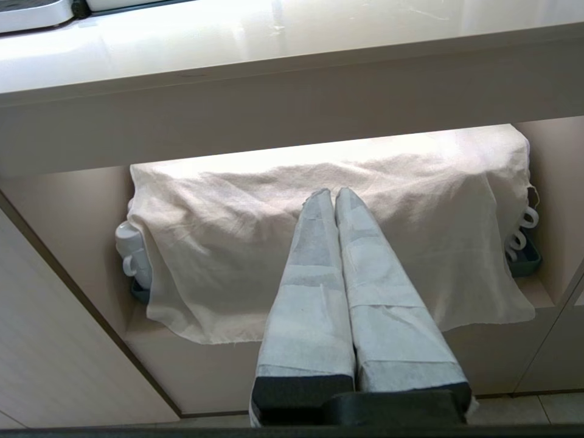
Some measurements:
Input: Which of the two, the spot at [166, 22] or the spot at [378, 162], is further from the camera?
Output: The spot at [378, 162].
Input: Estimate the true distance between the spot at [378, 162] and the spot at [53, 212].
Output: 540 mm.
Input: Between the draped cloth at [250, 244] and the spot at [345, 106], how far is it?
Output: 369 mm.
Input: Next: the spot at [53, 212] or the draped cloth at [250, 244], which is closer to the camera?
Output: The spot at [53, 212].
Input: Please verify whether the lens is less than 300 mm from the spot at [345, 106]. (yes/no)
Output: No.
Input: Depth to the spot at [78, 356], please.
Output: 776 mm.
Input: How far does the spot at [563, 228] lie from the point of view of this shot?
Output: 655 mm.
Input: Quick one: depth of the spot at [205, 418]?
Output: 1014 mm.
